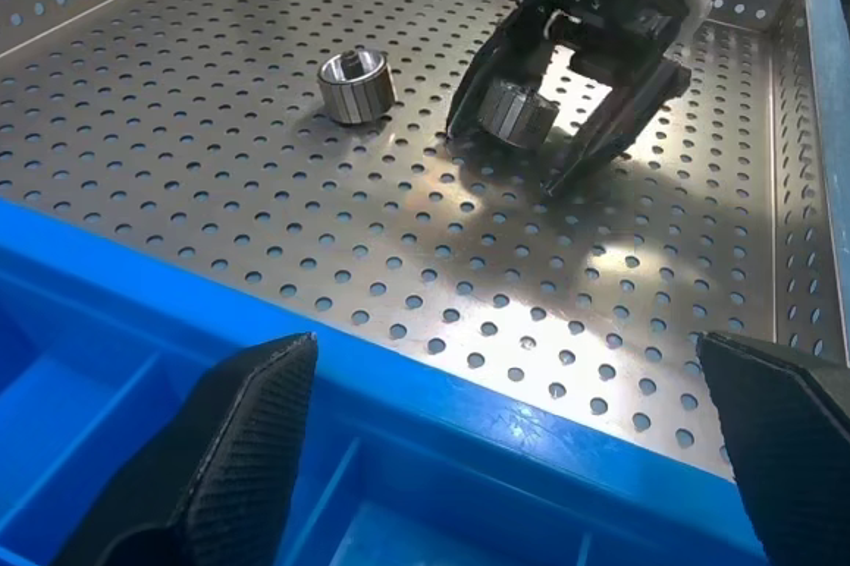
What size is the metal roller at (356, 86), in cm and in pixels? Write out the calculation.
Actual span ≈ 3.6 cm
Edges: (347, 52), (366, 121)
Span in the image = √((366 - 347)² + (121 - 52)²) = 72 px
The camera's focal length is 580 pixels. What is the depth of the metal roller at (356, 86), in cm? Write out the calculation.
Depth = focal length × actual span / span in the image = 580 × 3.6 / 72 = 29.0 cm
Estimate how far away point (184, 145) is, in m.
0.269
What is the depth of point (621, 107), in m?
0.246
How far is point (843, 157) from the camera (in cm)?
27.5
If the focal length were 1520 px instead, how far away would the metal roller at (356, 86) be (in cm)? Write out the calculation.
Depth = focal length × actual span / span in the image = 1520 × 3.6 / 72 = 76.0 cm
